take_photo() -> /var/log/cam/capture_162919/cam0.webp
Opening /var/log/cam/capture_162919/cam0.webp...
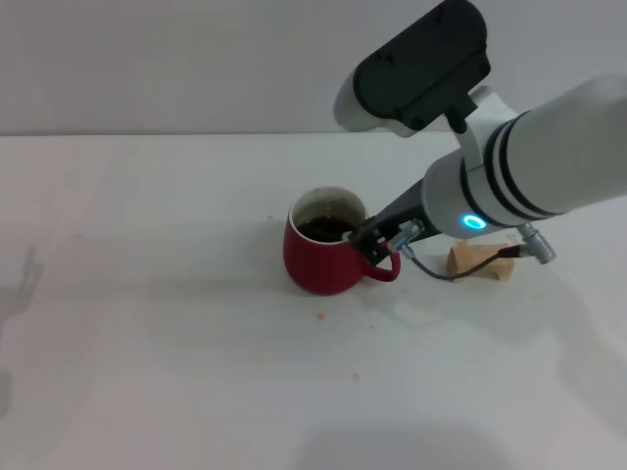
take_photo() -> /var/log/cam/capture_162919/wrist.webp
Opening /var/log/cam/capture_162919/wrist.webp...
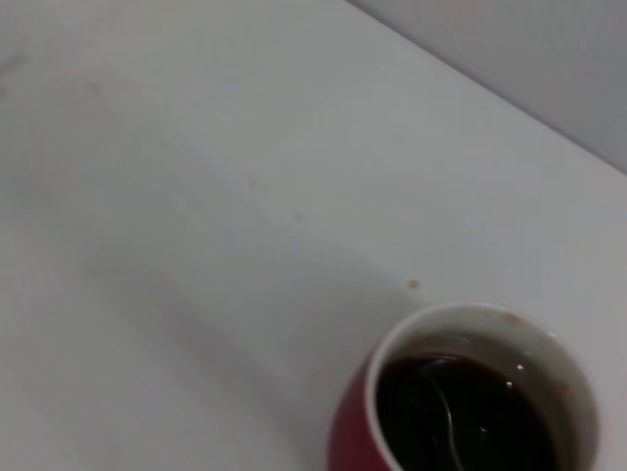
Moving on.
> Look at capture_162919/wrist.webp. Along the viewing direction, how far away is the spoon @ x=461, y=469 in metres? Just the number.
0.304
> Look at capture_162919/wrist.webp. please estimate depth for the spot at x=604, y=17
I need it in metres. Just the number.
0.359
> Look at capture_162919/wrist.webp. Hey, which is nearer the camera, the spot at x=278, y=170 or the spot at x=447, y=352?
spot at x=447, y=352
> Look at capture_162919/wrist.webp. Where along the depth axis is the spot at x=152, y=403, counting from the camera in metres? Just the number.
0.319
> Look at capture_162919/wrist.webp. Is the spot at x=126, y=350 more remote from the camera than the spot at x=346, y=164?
No
